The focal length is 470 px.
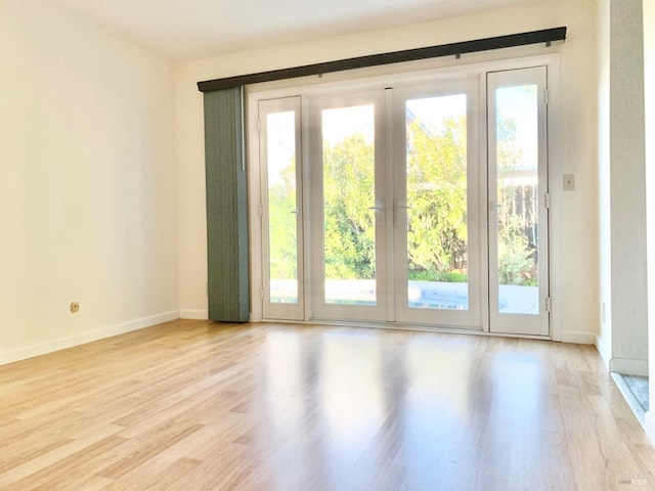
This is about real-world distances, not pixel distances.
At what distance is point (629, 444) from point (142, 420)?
202 centimetres

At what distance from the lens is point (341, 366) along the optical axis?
2.94m

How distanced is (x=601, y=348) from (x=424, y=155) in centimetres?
194

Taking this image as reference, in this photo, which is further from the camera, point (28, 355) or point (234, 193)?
point (234, 193)

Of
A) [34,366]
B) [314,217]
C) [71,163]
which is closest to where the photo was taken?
[34,366]

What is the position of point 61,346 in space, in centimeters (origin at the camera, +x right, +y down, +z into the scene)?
(-201, 76, 353)

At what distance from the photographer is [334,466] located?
1.65 metres

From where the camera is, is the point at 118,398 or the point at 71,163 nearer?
the point at 118,398

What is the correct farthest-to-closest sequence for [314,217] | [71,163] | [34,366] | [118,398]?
1. [314,217]
2. [71,163]
3. [34,366]
4. [118,398]

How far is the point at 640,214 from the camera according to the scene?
2721mm

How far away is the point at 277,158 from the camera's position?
445cm

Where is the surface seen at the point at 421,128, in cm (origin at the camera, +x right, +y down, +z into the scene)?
(79, -99, 395)

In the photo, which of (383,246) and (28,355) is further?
(383,246)

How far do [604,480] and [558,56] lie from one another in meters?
3.06

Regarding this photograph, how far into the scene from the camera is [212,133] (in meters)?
4.50

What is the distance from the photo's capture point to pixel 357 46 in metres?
4.09

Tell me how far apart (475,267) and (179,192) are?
9.78 ft

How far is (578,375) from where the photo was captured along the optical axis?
2.68 m

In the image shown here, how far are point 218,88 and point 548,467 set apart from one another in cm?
407

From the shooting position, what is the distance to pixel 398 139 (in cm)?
403

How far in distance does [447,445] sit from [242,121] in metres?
3.55

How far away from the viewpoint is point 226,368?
2.92 meters

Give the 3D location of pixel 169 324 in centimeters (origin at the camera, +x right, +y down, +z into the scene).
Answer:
(-151, 76, 446)
